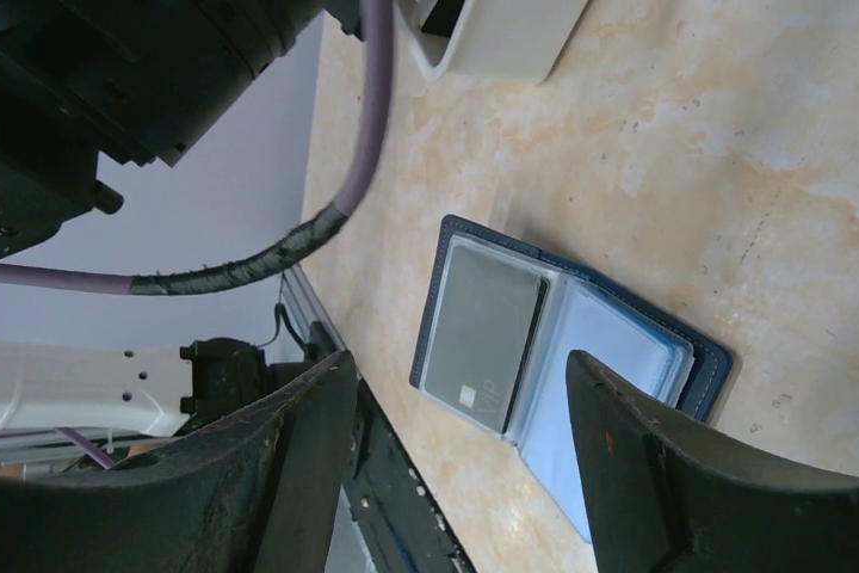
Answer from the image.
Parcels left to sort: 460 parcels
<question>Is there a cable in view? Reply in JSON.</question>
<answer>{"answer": "yes"}</answer>
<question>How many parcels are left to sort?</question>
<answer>There are 460 parcels left to sort.</answer>
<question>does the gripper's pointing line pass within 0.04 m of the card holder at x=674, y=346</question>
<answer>No</answer>
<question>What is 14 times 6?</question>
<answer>14 times 6 is 84.</answer>
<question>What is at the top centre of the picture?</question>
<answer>A white container</answer>
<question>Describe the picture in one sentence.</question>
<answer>A robot gripper's dark fingers reach toward an open card holder on a beige, stone-patterned table, with parts of a robot arm and a white container also in view.</answer>
